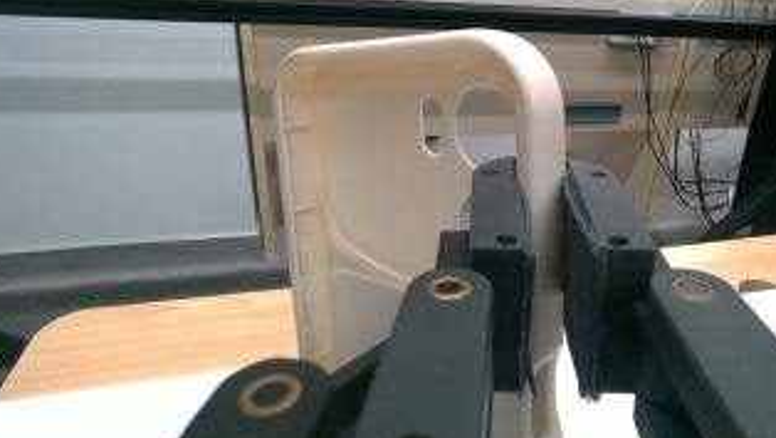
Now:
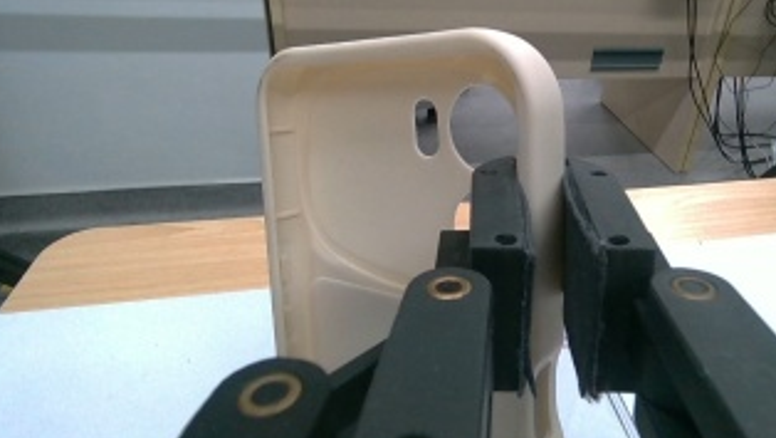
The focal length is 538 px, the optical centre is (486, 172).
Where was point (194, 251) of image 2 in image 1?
[179, 329]
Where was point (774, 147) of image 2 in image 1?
[730, 194]
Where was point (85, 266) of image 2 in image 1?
[77, 347]
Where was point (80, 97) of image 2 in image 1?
[49, 157]
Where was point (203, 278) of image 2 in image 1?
[190, 356]
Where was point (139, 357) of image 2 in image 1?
[135, 437]
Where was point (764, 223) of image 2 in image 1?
hidden
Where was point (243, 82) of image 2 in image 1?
[216, 140]
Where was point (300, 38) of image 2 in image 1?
[273, 97]
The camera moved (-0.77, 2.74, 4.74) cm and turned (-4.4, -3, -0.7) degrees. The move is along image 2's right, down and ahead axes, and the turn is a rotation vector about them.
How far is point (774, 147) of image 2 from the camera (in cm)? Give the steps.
In image 1: (730, 194)
Lens distortion: small
Corrected for the turn = (730, 194) rotated by (4.4, 3, 0.7) degrees = (765, 156)
Shift in x = 765 - 774 = -9 px, too small to triangulate
Depth by eye: about 175.3 cm
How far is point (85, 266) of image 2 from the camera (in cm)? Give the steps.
In image 1: (77, 347)
Lens distortion: small
Corrected for the turn = (77, 347) rotated by (4.4, 3, 0.7) degrees = (126, 292)
Shift in x = 126 - 85 = 41 px
Pixels from centre = 126 - 486 = -360 px
Depth = (focal length * move right - pixels from centre * move ahead) / shift = (538 * (-0.77) - (-360) * 4.74) / 41 = (-414.26 - (-1706.4)) / 41 = 1292.14 / 41 = 31.5 cm
